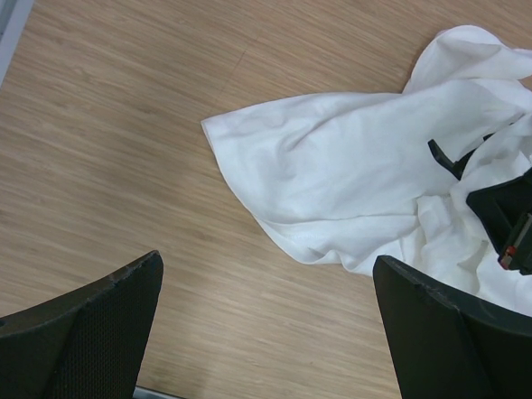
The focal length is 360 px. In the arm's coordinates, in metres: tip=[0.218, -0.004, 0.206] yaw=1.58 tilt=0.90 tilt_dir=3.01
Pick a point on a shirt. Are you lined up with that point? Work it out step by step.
Shirt: pixel (350, 171)
Going straight down, the gripper lands at: (237, 238)
Offset right in the picture ~ 0.113 m
Offset up in the picture ~ 0.067 m
Picture right, in the arm's axes = (cos(yaw), sin(yaw)) = (cos(1.58), sin(1.58)) = (-0.009, 1.000)
Picture up, in the arm's axes = (-sin(yaw), cos(yaw)) = (-1.000, -0.009)
Move = offset right * picture right + offset up * picture up = 0.113 * (-0.009, 1.000) + 0.067 * (-1.000, -0.009) = (-0.068, 0.112) m
Target = tip + move = (0.218, -0.004) + (-0.068, 0.112) = (0.150, 0.108) m
Distance to move = sqrt((-0.068)**2 + 0.112**2) = 0.131 m
Lined up (within 0.02 m)? 0.131 >= 0.02, so no
